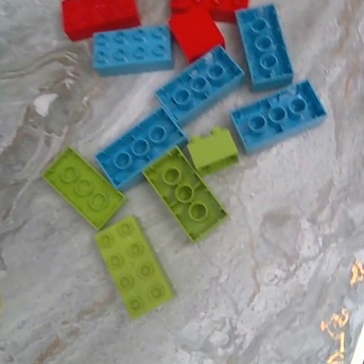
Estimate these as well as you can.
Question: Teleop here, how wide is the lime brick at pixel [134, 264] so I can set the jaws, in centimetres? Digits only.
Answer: 3.4

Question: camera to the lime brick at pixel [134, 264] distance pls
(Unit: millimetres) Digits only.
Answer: 288

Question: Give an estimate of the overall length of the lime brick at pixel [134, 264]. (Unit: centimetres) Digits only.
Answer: 6.4

